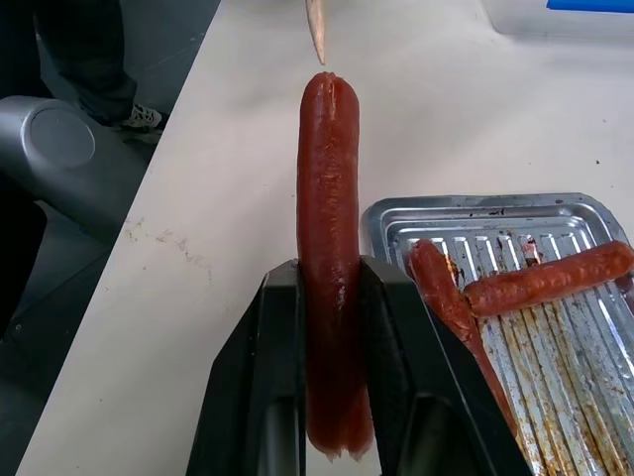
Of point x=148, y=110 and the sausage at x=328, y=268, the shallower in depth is the sausage at x=328, y=268.
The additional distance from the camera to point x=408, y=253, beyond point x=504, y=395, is 28 mm.
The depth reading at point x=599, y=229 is 214 mm.
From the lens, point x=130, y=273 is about 179 mm away.
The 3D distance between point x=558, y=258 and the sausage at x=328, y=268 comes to 177 mm.
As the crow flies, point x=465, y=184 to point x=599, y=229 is 76 mm.
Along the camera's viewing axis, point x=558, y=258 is 208 mm out.
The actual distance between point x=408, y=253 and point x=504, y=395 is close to 78 mm.
